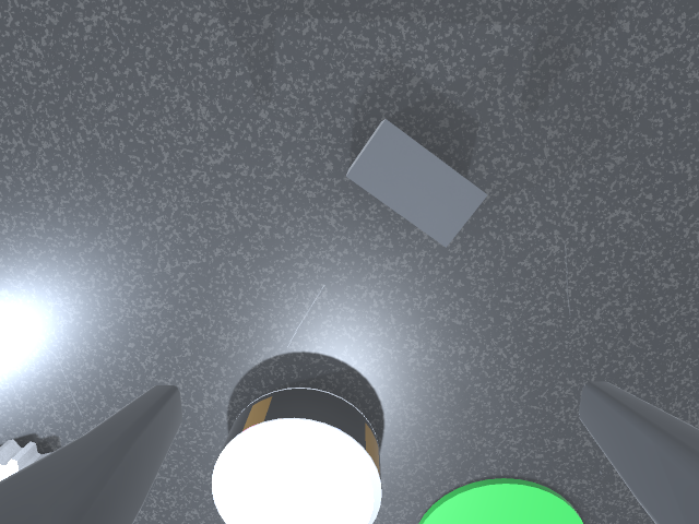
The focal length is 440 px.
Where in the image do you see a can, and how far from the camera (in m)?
[298,462], 0.210 m

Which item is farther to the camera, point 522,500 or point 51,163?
point 522,500

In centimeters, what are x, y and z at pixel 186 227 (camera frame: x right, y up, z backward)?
(-8.0, 1.7, -21.5)

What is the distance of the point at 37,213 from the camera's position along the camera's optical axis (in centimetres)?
21.5

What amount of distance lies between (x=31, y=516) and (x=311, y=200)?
163 millimetres

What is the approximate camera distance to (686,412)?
0.774 ft

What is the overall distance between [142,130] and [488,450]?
0.243 meters

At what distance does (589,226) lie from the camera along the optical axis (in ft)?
0.688

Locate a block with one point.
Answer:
(415, 183)

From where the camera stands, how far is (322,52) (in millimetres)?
192

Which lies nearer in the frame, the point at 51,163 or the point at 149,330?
the point at 51,163

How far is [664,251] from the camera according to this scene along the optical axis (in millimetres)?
212

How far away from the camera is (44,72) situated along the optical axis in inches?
7.77

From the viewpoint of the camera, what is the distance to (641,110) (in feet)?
0.639

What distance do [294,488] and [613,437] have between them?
0.161 meters

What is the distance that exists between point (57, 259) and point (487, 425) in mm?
241

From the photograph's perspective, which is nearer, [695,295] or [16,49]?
[16,49]

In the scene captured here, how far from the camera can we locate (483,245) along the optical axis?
0.701 ft

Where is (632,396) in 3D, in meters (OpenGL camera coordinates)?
(0.065, -0.031, -0.101)
